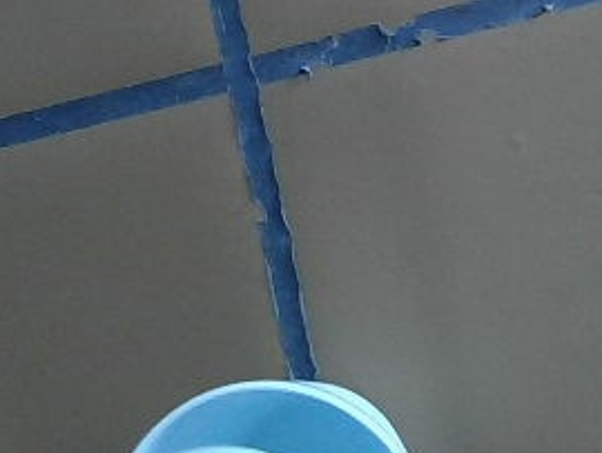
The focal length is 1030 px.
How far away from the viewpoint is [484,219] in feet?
1.04

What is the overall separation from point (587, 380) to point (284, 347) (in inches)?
3.62

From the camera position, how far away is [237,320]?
0.33 metres

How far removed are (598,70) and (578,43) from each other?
0.01 m

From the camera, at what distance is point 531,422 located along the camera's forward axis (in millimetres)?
314

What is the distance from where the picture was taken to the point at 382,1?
12.70 inches

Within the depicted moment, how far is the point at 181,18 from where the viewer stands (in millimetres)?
332

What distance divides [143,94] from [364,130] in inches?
2.87

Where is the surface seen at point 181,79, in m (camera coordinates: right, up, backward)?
(-0.039, 0.048, -0.331)

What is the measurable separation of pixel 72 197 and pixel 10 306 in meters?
0.04

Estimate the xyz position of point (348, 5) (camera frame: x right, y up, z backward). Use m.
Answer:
(0.015, 0.070, -0.324)

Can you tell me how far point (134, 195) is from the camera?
1.092ft

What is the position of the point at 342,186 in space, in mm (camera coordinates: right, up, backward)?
(13, 13, -324)

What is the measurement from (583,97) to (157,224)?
0.457ft

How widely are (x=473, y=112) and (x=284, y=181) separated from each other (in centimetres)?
6.3

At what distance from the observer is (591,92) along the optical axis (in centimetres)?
31.3

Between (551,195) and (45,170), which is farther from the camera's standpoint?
(45,170)

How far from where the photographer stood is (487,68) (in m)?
0.32

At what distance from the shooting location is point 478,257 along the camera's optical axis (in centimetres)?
31.7
